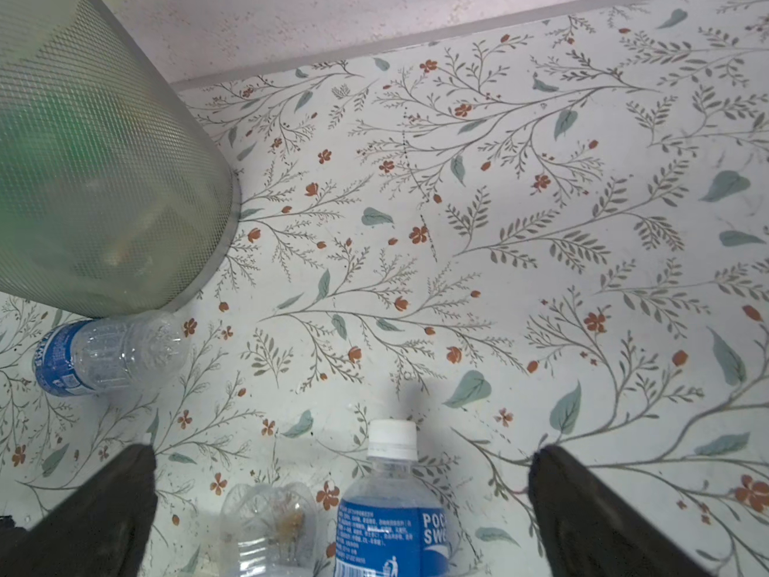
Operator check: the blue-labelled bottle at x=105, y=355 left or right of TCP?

In the photo, the blue-labelled bottle at x=105, y=355 is found to the left of the gripper.

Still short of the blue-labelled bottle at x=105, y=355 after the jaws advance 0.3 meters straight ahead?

nope

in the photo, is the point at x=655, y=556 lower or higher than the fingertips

The point at x=655, y=556 is lower in the photo.

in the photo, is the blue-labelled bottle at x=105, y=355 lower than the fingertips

Nope.

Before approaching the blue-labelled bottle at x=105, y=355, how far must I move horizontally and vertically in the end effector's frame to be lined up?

The alignment correction needed for the blue-labelled bottle at x=105, y=355 in the gripper frame is 0.205 meters left and 0.137 meters down.

